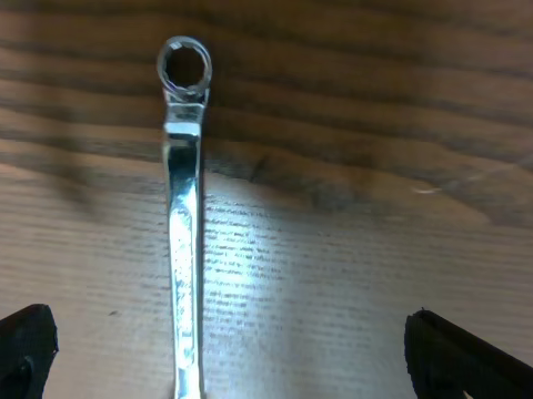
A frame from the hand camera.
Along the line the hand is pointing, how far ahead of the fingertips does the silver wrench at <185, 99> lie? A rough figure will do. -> 4 centimetres
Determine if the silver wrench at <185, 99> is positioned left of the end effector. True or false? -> true
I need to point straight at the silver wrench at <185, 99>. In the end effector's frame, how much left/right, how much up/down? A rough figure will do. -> 1 centimetre left, 5 centimetres up
